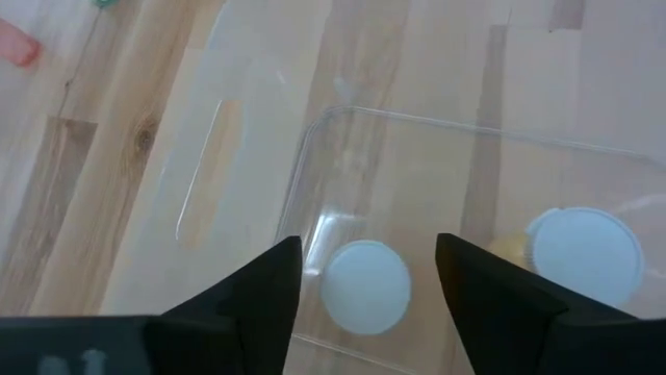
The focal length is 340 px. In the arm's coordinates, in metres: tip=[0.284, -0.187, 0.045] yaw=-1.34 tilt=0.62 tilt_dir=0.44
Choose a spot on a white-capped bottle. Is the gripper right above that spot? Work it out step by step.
White-capped bottle: pixel (364, 286)
Spot straight below the gripper: (367, 249)
Offset right in the image: about -0.001 m
Offset up in the image: about -0.011 m
Image right, in the arm's axes = (cos(yaw), sin(yaw)) = (cos(-1.34), sin(-1.34)) = (0.229, -0.973)
Image up, in the arm's axes = (-sin(yaw), cos(yaw)) = (0.973, 0.229)
Move = offset right * image right + offset up * image up = -0.001 * (0.229, -0.973) + (-0.011) * (0.973, 0.229) = (-0.011, -0.002) m
Goal = tip + move = (0.284, -0.187) + (-0.011, -0.002) = (0.273, -0.189) m
Length of the move = sqrt((-0.011)^2 + (-0.002)^2) = 0.011 m
Lined up (within 0.02 m)? 0.011 < 0.02, so yes
